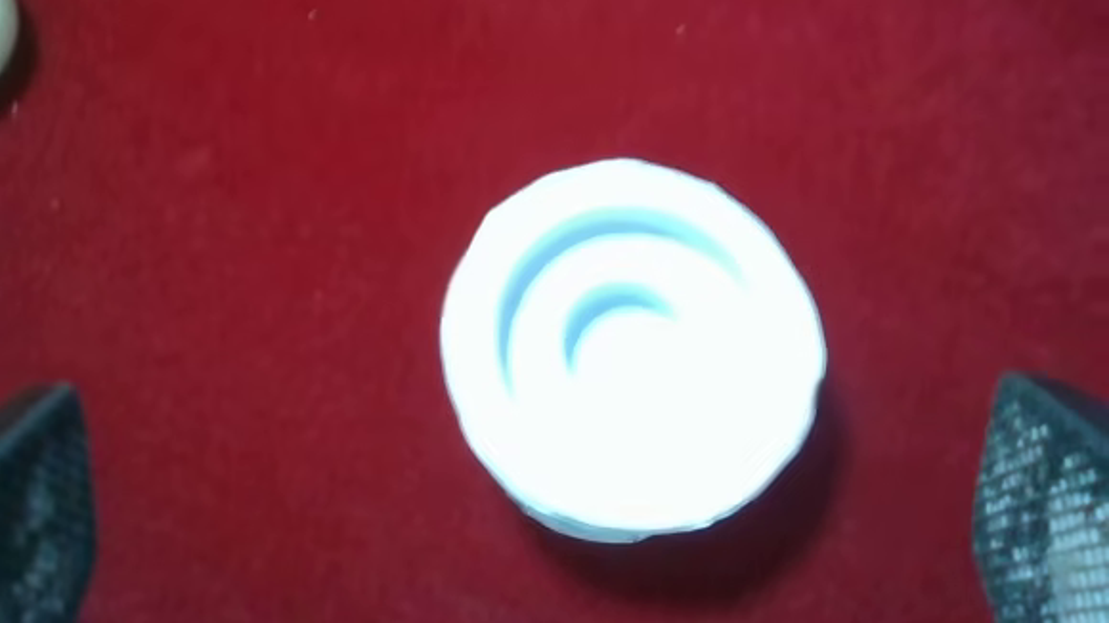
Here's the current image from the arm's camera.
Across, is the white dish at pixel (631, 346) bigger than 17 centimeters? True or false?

false

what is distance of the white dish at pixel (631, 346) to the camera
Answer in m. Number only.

0.337

